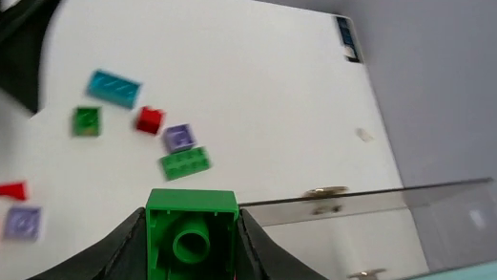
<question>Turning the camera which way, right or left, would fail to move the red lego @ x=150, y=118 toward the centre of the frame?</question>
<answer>right</answer>
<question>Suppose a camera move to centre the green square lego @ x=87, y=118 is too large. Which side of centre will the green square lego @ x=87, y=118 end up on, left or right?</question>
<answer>right</answer>
